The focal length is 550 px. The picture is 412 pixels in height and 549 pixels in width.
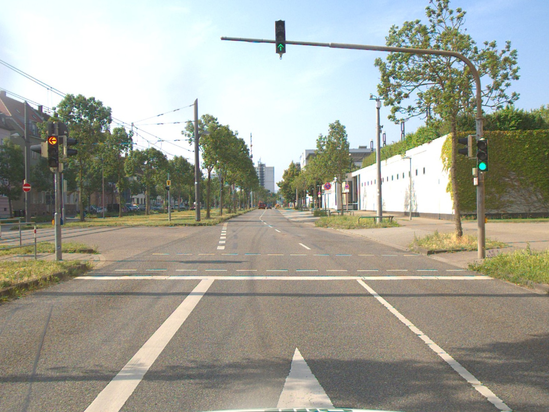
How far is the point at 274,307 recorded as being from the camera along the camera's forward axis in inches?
328

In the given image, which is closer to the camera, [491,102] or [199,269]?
[199,269]

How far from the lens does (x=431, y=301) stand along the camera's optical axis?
8.86 m

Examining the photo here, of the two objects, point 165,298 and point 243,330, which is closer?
point 243,330

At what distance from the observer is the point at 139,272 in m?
12.5

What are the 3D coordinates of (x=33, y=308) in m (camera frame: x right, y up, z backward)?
(-3.61, -1.47, -8.34)

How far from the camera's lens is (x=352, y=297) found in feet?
30.3

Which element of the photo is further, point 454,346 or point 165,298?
point 165,298

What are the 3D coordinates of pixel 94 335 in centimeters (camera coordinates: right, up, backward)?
(-211, -145, -653)

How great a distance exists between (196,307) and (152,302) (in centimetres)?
93

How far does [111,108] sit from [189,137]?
7.86 meters

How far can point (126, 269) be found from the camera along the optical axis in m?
13.3

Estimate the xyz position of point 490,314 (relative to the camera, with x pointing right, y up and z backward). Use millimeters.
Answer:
(3053, -1458, -7810)

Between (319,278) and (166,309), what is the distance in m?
4.26

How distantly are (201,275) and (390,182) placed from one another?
48.6 meters

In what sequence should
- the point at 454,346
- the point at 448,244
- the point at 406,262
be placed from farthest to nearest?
the point at 448,244, the point at 406,262, the point at 454,346

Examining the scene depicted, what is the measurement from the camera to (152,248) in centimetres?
1946

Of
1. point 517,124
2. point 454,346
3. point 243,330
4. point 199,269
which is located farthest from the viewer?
point 517,124

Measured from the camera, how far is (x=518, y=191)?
125 ft

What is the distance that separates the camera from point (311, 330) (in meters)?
6.85

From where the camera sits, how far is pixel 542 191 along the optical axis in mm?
38150

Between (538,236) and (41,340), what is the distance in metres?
18.9

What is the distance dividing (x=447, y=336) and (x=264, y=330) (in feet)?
7.23
